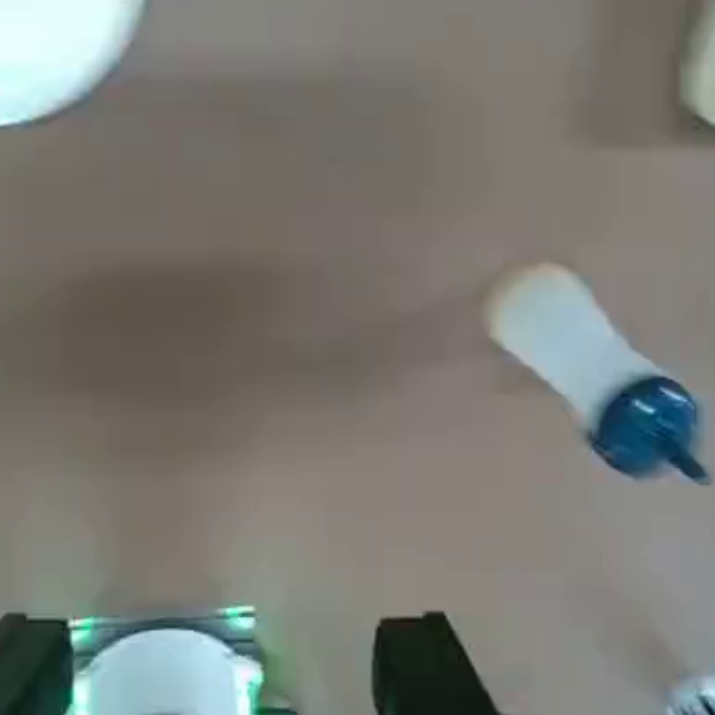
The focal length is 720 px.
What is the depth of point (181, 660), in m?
0.624
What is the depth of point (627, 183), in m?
0.485
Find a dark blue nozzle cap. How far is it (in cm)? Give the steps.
Position in the image: (645, 432)
Edges: (597, 422), (698, 431)
Apparent size = sqrt((698 - 597)**2 + (431 - 422)**2) = 101 px
Real size ~ 5.5 cm
Depth = focal length * real size / apparent size = 720 * 5.5 / 101 = 39.2 cm
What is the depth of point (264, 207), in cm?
45.7
